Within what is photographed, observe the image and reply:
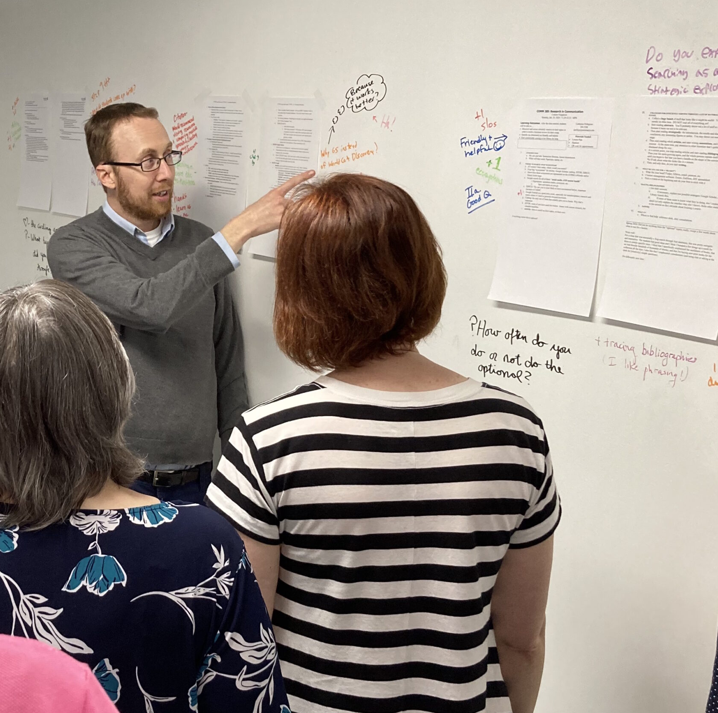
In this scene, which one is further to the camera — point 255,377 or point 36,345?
point 255,377

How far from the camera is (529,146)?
2.05m

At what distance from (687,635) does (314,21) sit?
5.42 feet

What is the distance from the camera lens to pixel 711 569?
1.82 meters

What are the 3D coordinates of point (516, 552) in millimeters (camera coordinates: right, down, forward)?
(229, 284, 1486)

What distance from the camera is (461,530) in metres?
1.37

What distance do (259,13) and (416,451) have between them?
5.71 feet

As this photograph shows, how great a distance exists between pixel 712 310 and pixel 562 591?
0.68 meters

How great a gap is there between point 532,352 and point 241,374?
1.00 metres

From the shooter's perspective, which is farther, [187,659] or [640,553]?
[640,553]

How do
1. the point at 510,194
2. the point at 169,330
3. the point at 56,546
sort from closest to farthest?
1. the point at 56,546
2. the point at 510,194
3. the point at 169,330

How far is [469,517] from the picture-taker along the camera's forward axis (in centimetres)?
137

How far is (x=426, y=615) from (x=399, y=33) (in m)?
1.42

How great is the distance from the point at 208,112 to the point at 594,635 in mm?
1742

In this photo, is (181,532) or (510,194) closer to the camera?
(181,532)

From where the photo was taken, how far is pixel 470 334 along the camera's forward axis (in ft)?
7.34

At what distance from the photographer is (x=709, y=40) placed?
1743 millimetres

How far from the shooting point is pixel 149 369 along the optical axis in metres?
2.65

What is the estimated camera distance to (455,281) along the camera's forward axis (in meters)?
2.26

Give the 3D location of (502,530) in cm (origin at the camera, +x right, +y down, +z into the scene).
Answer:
(20, 24, 140)

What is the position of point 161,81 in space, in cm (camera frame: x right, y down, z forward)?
(-59, -83, 306)

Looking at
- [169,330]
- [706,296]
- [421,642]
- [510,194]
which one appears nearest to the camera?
[421,642]

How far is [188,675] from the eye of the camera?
1.12 meters
